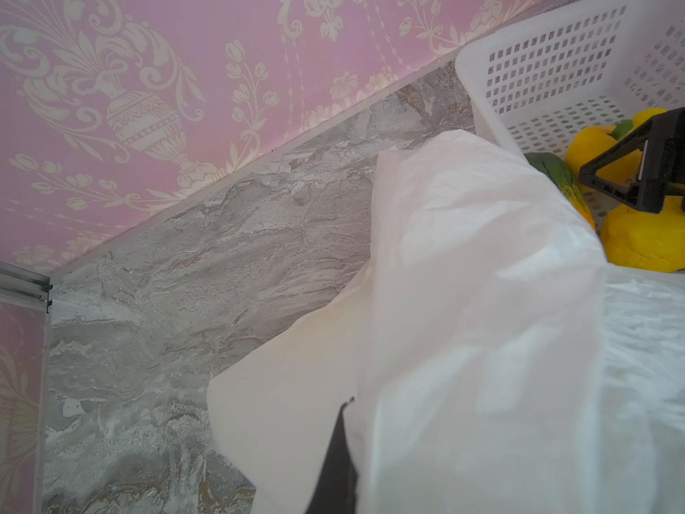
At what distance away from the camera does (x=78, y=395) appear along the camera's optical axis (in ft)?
1.29

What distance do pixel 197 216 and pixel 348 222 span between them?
24.9 centimetres

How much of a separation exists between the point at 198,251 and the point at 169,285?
58 mm

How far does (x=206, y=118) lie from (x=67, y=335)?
1.159 ft

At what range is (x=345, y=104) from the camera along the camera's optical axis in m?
0.50

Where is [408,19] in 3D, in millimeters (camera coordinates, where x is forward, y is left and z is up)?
(433, -102, 342)

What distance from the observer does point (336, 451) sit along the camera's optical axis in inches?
2.55

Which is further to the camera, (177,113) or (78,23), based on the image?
(177,113)

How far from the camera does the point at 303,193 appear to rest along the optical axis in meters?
0.44

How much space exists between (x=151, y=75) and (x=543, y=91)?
0.50 metres

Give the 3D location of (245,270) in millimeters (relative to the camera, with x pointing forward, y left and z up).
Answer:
(407, 132, -18)

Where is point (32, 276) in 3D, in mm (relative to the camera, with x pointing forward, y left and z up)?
(501, 505, -29)

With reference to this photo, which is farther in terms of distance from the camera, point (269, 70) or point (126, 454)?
point (269, 70)

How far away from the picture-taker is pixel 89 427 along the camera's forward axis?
0.37m

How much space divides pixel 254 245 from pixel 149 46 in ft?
0.81

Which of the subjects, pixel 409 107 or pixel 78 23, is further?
pixel 409 107

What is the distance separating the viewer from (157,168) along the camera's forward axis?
455 mm

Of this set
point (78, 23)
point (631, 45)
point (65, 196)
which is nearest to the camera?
point (78, 23)

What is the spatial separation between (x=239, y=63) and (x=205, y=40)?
4.4cm

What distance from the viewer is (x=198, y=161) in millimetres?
472

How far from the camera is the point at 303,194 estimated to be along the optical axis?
437 mm

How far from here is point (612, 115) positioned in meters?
0.36

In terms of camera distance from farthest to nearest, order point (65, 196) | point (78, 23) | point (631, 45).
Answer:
point (65, 196)
point (631, 45)
point (78, 23)
